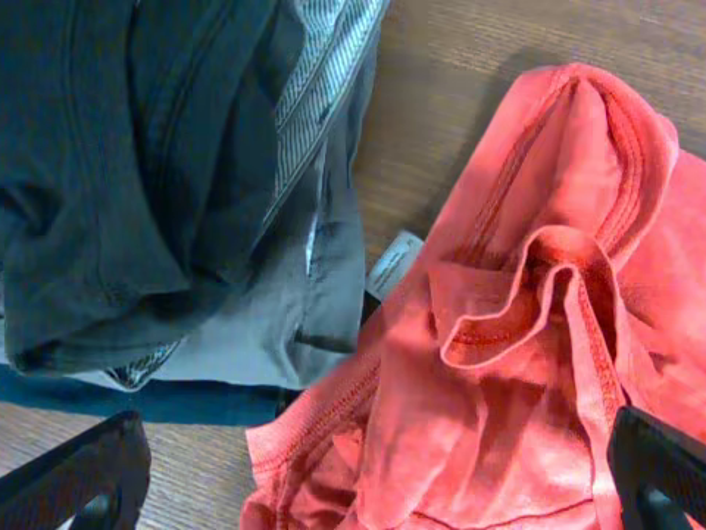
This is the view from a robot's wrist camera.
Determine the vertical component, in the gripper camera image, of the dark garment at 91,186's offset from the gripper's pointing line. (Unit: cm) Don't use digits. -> up: three centimetres
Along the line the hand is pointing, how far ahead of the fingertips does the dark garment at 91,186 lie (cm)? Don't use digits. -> eight centimetres
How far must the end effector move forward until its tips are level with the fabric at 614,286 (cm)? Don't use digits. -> eight centimetres
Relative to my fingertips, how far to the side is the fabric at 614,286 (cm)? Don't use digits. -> right: eight centimetres
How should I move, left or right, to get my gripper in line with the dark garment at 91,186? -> left
